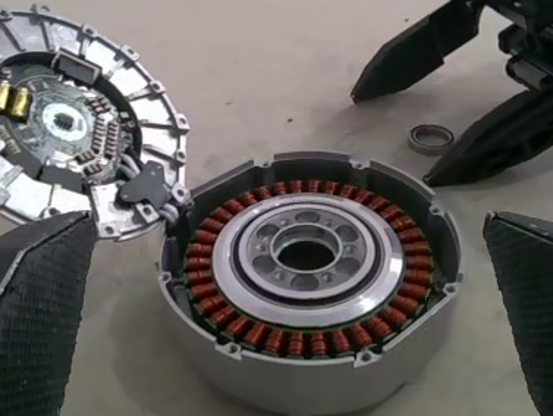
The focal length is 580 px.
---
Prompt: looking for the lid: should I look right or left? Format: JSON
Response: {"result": "left"}

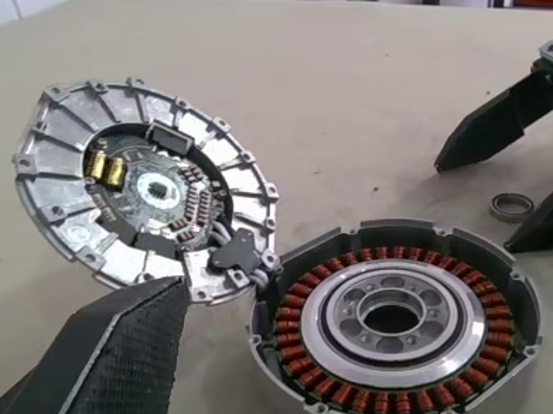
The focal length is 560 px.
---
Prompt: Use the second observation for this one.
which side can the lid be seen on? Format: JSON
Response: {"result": "left"}

